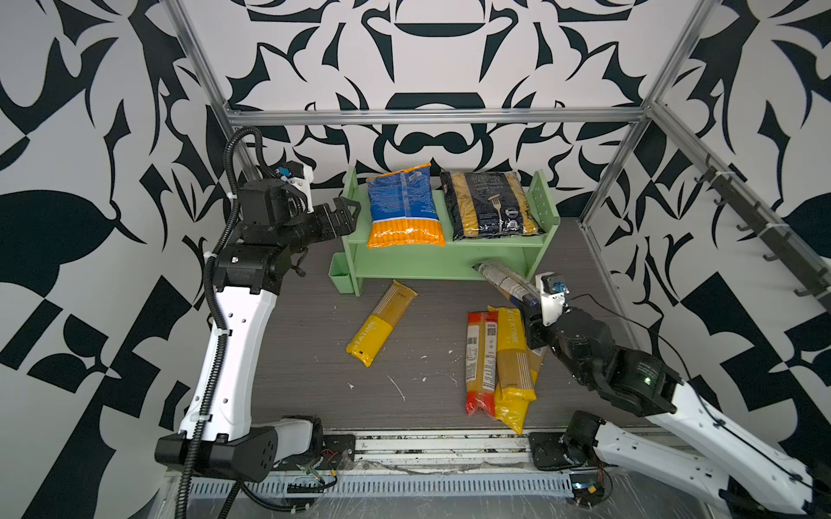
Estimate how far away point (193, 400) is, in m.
0.385
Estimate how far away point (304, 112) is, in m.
0.956
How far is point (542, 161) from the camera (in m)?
1.094
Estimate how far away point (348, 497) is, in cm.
69.7
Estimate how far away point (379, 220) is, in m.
0.782
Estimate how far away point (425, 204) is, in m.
0.805
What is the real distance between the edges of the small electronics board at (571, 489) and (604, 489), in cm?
7.1
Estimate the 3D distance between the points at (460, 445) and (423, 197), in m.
0.597
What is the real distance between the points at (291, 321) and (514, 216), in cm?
69.9
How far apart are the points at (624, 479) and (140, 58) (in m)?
1.361
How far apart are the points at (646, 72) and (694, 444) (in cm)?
89.7
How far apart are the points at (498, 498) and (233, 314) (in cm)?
66.3
